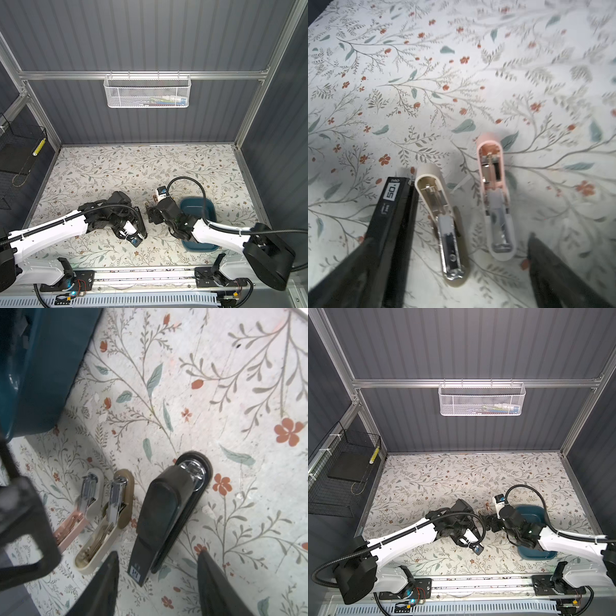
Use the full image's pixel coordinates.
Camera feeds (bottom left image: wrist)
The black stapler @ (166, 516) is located 3.3 cm from the end effector's fingertips.
